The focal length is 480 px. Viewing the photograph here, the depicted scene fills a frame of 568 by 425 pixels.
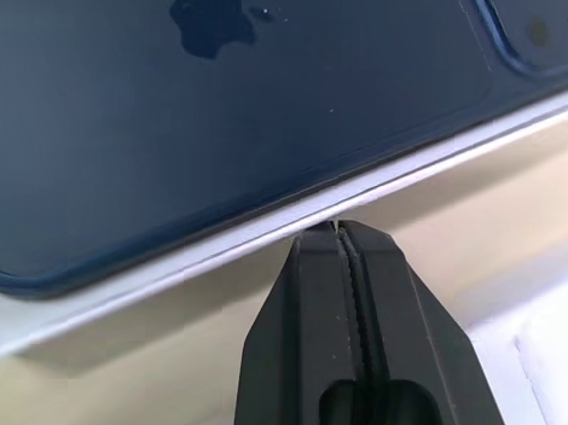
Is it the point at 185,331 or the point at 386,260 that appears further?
the point at 185,331

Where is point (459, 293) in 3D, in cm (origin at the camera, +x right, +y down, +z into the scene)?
(4.7, 2.2, 12.7)

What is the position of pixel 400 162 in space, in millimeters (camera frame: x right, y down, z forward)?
(28, -12, 114)

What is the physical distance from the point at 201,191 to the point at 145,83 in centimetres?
2.5

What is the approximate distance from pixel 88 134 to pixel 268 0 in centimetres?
4.8

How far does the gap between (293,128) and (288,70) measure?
0.042ft

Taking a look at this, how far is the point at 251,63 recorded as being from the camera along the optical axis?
0.333 ft

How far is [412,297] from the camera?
7.0 centimetres

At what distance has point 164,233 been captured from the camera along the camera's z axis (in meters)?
0.10

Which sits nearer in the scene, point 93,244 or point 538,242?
point 93,244

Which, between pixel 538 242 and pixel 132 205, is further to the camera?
pixel 538 242

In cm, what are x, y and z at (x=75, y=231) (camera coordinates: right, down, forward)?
(-4.0, 0.4, 9.1)

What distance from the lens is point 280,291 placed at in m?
0.07

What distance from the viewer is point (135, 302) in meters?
0.10

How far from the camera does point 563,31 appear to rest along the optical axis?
5.07 inches

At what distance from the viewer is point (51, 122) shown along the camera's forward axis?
93 millimetres

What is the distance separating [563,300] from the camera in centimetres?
12.7

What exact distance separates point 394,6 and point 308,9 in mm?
22

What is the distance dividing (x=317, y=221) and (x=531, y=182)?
0.07m

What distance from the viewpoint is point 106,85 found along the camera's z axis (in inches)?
3.76

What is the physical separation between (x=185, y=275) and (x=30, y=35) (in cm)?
5.7
